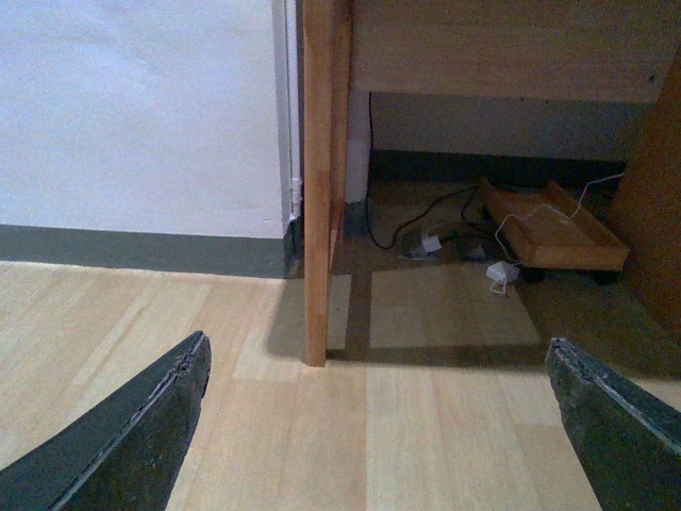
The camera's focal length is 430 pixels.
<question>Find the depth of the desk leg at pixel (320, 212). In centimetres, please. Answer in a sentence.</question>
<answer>The desk leg at pixel (320, 212) has a depth from the camera of 65.4 centimetres.</answer>
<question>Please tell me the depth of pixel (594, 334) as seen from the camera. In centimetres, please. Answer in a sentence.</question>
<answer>Looking through the camera, pixel (594, 334) is about 88.6 centimetres away.</answer>
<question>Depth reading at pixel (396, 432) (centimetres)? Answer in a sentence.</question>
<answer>The depth of pixel (396, 432) is 66.7 centimetres.</answer>
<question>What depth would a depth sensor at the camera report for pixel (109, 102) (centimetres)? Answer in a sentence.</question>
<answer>Pixel (109, 102) lies at roughly 103.9 centimetres from the camera.</answer>
